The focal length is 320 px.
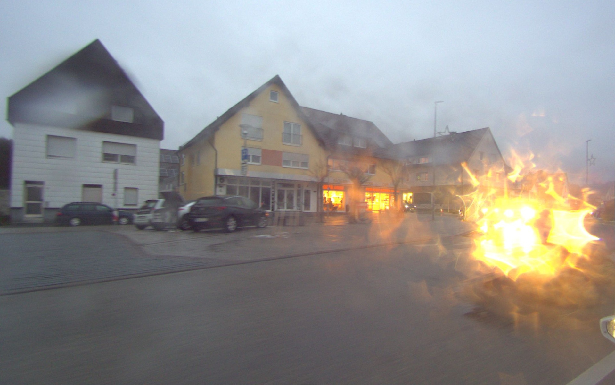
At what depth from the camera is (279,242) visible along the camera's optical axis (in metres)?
9.31

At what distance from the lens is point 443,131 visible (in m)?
22.9

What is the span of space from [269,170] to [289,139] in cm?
371

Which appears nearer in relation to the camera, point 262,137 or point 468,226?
point 468,226

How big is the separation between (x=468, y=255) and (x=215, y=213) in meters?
8.41

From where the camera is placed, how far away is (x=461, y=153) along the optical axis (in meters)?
46.8

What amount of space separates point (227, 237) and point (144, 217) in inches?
301

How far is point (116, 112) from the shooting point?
78.5 ft

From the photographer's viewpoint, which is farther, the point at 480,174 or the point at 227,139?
the point at 480,174

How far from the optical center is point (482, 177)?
159ft

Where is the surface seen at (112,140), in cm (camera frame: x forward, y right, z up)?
(2356, -1475, 393)

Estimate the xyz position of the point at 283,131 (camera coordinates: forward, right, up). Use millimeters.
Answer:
(30551, -2514, 5883)

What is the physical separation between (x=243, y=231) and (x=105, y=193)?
56.4 feet

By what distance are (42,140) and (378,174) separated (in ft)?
100.0

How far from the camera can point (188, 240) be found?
913 centimetres

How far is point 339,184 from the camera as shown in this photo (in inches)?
1329

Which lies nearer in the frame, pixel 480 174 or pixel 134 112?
pixel 134 112

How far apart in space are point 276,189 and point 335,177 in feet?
19.9

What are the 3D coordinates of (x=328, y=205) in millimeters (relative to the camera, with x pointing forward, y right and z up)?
(32781, 1912, -1104)

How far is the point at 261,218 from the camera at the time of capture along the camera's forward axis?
1465cm

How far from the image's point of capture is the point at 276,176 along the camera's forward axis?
28371 millimetres

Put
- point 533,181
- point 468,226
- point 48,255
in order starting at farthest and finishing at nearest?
point 533,181
point 468,226
point 48,255

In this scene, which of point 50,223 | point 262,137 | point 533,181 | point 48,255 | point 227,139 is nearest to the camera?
point 48,255
